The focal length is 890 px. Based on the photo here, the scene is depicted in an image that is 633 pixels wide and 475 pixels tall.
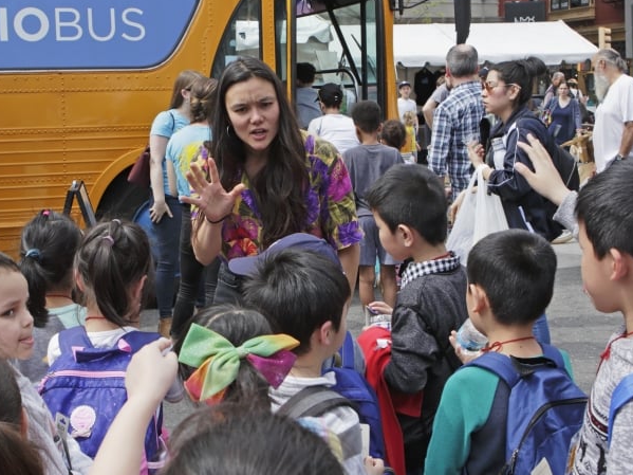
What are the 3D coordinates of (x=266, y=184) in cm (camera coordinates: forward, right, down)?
(334, -19, -20)

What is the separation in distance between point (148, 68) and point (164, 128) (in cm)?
89

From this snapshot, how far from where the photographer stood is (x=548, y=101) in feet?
60.2

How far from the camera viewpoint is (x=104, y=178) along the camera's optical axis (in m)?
6.86

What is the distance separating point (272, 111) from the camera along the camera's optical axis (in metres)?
3.27

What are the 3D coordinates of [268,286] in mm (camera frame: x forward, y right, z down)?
(2257, -123, 124)

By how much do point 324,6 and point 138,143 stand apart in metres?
2.17

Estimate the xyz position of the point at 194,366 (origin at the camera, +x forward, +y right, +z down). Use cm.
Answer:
(176, -24, 26)

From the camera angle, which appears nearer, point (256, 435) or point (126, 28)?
point (256, 435)

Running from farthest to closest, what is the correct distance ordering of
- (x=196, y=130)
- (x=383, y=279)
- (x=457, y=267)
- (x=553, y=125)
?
(x=553, y=125) > (x=383, y=279) > (x=196, y=130) > (x=457, y=267)

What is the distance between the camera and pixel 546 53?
21.6m

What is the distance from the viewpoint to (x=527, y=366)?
227 centimetres

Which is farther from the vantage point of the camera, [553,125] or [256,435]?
[553,125]

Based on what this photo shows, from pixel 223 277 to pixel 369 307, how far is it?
0.61m

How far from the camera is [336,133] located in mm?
7478

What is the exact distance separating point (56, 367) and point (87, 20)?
15.2ft

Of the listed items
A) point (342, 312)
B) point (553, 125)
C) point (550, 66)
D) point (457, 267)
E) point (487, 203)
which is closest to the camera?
point (342, 312)

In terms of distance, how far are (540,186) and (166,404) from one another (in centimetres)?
300

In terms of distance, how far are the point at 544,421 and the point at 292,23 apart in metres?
5.75

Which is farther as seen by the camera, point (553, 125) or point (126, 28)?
point (553, 125)

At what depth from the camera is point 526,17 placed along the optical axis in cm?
2124

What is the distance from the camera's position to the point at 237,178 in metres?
3.43

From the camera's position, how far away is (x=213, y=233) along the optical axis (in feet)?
10.7
